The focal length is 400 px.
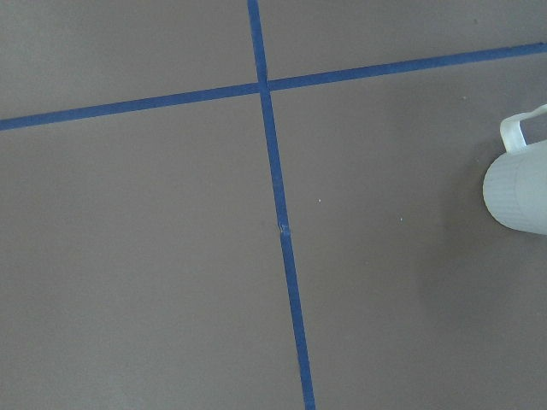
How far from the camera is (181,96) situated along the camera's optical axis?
0.372 m

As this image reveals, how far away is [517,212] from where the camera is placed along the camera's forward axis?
1.077ft

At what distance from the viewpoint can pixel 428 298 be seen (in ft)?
1.222

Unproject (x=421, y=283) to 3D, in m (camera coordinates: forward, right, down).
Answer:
(0.372, 0.139, 0.071)

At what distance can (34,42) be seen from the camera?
0.372m

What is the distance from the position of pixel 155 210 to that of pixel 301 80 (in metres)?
0.183

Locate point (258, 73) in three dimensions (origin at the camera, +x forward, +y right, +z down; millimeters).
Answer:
(372, -14, -126)

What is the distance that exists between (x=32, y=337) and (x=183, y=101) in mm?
264

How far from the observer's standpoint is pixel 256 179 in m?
0.372

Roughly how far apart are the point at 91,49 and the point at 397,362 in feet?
1.350

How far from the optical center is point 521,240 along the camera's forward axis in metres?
0.372

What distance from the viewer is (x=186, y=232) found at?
37.3cm

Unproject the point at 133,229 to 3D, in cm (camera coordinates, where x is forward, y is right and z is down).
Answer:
(37.3, -13.1, 2.1)

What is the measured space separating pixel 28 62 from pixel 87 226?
0.539ft

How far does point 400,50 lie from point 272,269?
0.778 feet

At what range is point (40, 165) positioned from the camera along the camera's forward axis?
1.222 feet

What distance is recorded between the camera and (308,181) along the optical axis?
14.66 inches

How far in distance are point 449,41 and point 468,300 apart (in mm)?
243
